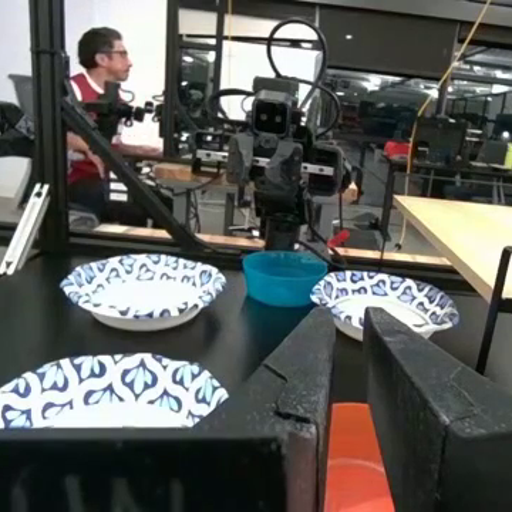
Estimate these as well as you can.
Operator: What distance is the red bowl near (x=349, y=458) from the robot's fingertips?
[1] 26.5 centimeters [2] 89.1 centimeters [3] 163.4 centimeters [4] 48.6 centimeters
Robot: [1]
